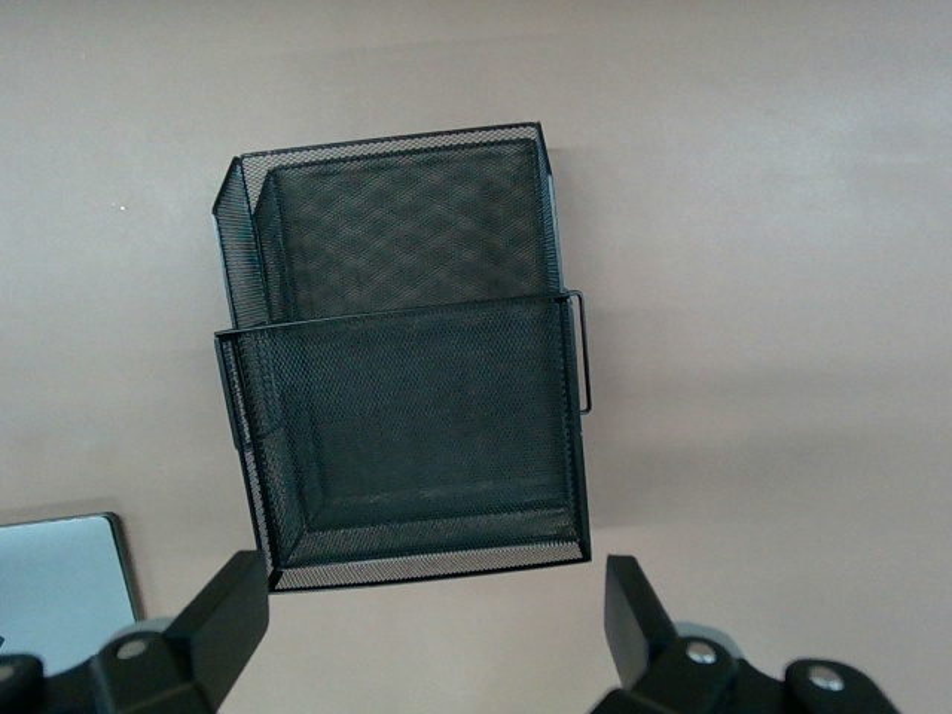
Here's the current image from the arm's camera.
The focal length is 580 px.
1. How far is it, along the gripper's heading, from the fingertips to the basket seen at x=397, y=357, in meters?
The approach depth from the fingertips to the basket seen at x=397, y=357 is about 0.39 meters.
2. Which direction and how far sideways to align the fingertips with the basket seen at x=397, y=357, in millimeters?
To line the gripper up with the basket seen at x=397, y=357, it needs to move 63 millimeters left.
